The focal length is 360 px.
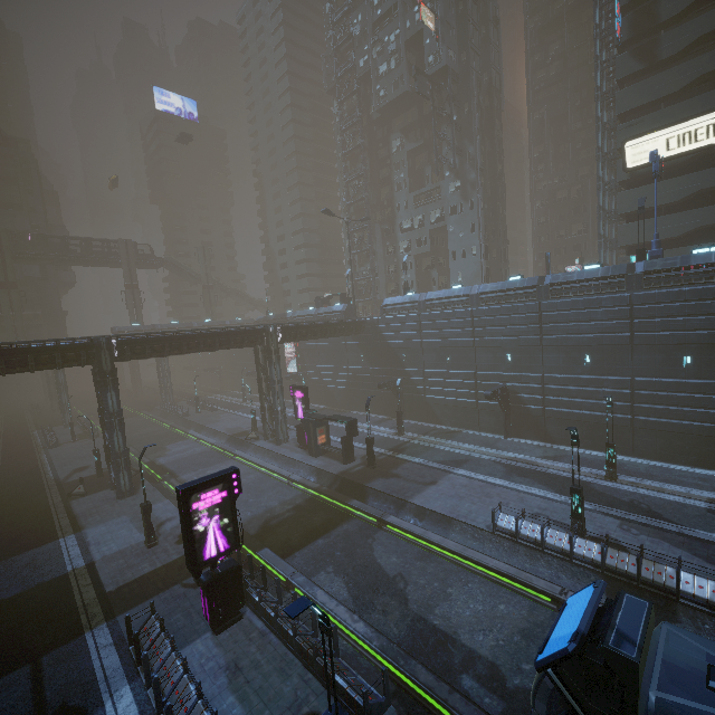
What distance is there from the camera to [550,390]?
29.5m

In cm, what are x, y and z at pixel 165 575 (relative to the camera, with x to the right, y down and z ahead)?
(-938, 1069, 1750)

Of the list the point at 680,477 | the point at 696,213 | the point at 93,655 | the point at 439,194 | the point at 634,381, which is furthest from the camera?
the point at 439,194

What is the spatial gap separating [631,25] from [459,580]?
47.0 m

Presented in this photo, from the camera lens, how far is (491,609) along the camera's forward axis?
599 inches

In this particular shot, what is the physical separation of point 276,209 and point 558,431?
2801 inches

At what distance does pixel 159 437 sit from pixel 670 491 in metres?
51.2

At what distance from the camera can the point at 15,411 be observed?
6981 centimetres

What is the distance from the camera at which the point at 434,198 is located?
51844 mm

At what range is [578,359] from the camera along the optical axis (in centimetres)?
2800

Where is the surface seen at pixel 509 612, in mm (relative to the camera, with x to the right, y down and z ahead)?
(6388, 10694, 14977)

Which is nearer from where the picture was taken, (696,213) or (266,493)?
(266,493)

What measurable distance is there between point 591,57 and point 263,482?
3032 inches

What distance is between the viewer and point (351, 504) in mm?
23609

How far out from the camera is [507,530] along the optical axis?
18.4 m

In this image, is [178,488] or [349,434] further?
[349,434]

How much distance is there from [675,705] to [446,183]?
2059 inches

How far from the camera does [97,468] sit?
31.0 metres

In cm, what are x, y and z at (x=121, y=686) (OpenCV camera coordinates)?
(-797, 1110, 1206)

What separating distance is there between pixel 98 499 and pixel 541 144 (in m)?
78.7

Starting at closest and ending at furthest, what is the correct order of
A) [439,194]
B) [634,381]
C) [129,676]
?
1. [129,676]
2. [634,381]
3. [439,194]

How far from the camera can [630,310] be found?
82.6 feet
